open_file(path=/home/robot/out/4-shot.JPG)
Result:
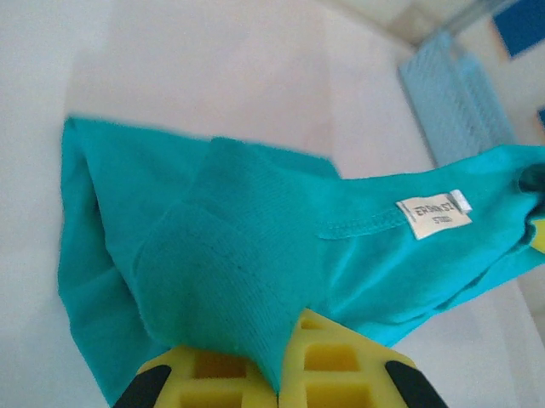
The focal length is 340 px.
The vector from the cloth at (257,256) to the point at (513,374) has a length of 0.590 m.
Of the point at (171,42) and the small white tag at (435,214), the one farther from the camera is the point at (171,42).
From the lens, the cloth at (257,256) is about 0.061 m away.
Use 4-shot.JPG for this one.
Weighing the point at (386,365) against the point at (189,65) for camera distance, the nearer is the point at (386,365).
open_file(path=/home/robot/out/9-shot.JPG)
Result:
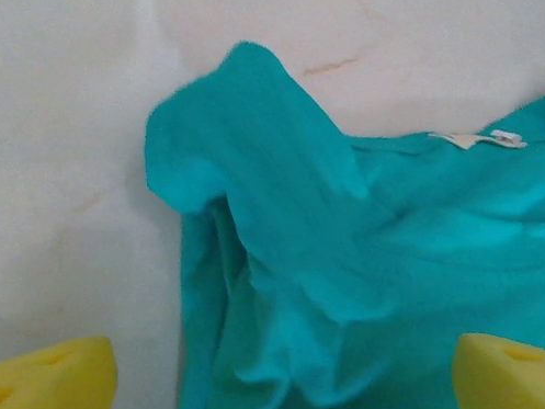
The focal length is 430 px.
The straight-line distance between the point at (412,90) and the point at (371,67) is 0.022 m.
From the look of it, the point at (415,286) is 0.116 m from the camera.
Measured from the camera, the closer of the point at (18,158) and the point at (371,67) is the point at (18,158).
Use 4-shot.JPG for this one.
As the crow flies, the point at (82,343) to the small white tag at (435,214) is 0.180 m.
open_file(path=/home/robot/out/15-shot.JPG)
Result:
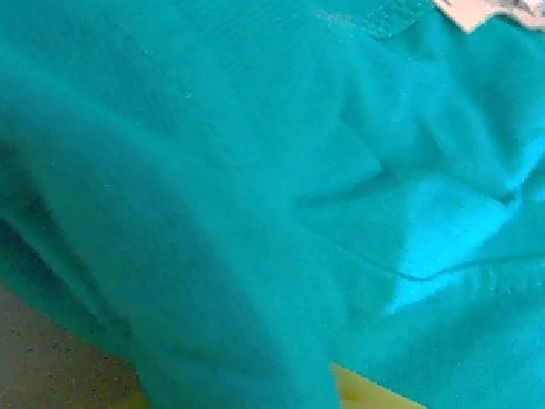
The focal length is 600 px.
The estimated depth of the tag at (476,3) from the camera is 0.147 m.
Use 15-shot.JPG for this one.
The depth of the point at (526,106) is 0.141 m.
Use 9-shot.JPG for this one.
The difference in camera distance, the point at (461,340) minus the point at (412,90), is -0.090 m.
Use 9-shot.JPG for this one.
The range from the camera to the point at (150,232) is 0.132 m.
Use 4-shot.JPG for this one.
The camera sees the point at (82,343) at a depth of 0.166 m.
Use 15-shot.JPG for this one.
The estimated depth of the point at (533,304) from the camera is 0.140 m.
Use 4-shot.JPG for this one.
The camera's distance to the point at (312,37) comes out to 0.434 m.
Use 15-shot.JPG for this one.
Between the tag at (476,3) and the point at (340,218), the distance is 0.076 m.
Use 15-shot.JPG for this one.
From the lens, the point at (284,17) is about 0.097 m away.
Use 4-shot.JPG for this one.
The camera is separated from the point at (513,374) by 0.475 m.
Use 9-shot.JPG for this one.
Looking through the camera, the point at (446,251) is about 0.120 m away.
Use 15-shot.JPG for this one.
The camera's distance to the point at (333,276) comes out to 0.105 m.
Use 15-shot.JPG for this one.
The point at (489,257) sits 0.135 m from the camera.
